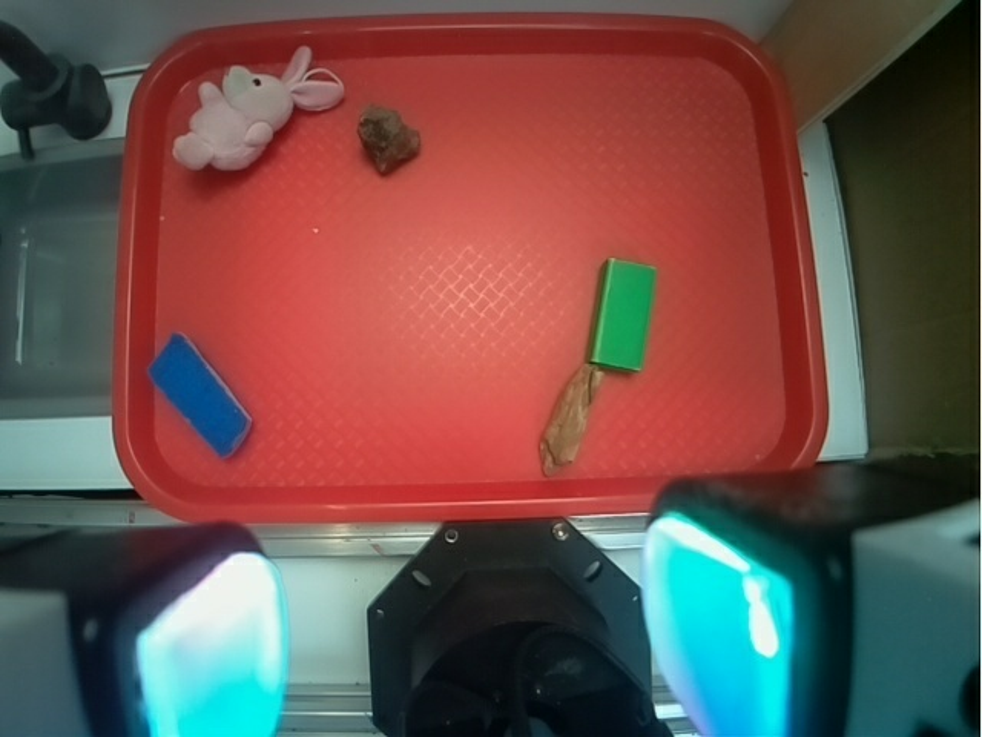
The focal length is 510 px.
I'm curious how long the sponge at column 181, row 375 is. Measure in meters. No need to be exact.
Approx. 0.07 m.

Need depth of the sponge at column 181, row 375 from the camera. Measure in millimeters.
Approx. 285 mm.

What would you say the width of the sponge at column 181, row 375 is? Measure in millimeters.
Approx. 30 mm.

